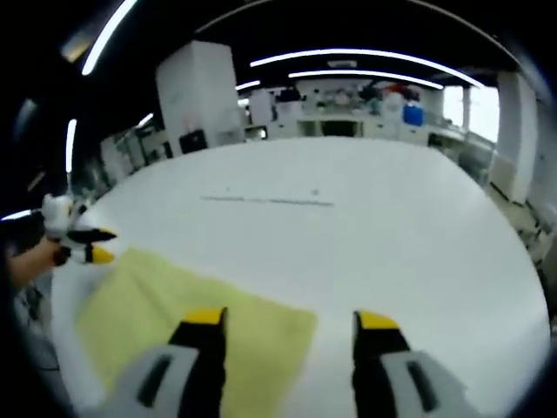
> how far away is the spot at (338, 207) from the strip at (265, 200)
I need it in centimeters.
roughly 13.7 centimeters
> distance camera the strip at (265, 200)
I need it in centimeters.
roughly 34.3 centimeters
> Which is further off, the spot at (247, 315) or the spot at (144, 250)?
the spot at (144, 250)
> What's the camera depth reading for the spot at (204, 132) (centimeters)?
roughly 222.1 centimeters
